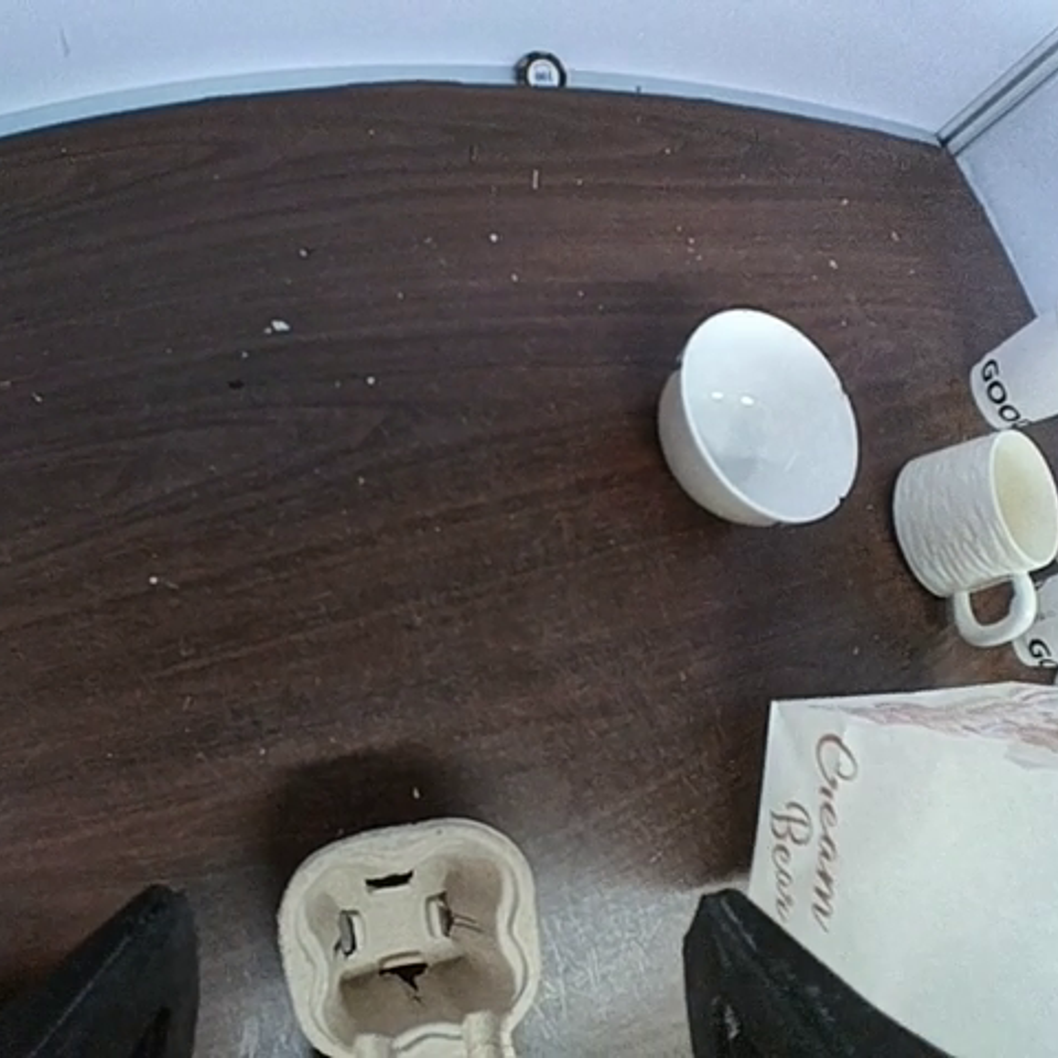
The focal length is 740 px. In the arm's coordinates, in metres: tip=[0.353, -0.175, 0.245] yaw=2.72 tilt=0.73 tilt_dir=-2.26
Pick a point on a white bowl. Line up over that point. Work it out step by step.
White bowl: at (757, 428)
Where the gripper would land: (318, 809)
Error right in the image ≈ 0.236 m
Error up in the image ≈ 0.204 m
Image right, in the arm's axes = (cos(yaw), sin(yaw)) = (cos(2.72), sin(2.72)) = (-0.912, 0.409)
Image up, in the arm's axes = (-sin(yaw), cos(yaw)) = (-0.409, -0.912)
Move = error right * image right + error up * image up = 0.236 * (-0.912, 0.409) + 0.204 * (-0.409, -0.912) = (-0.299, -0.090) m
Target = tip + move = (0.353, -0.175) + (-0.299, -0.090) = (0.054, -0.265) m
Distance to move = sqrt((-0.299)^2 + (-0.090)^2) = 0.312 m
Lined up to begin with (within 0.02 m)? 0.312 >= 0.02, so no
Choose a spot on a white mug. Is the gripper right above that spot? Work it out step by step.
White mug: at (977, 519)
Where the gripper would land: (318, 809)
Error right in the image ≈ 0.371 m
Error up in the image ≈ 0.146 m
Image right, in the arm's axes = (cos(yaw), sin(yaw)) = (cos(2.72), sin(2.72)) = (-0.912, 0.409)
Image up, in the arm's axes = (-sin(yaw), cos(yaw)) = (-0.409, -0.912)
Move = error right * image right + error up * image up = 0.371 * (-0.912, 0.409) + 0.146 * (-0.409, -0.912) = (-0.398, 0.019) m
Target = tip + move = (0.353, -0.175) + (-0.398, 0.019) = (-0.045, -0.156) m
Distance to move = sqrt((-0.398)^2 + 0.019^2) = 0.398 m
Lined up (within 0.02 m)? 0.398 >= 0.02, so no
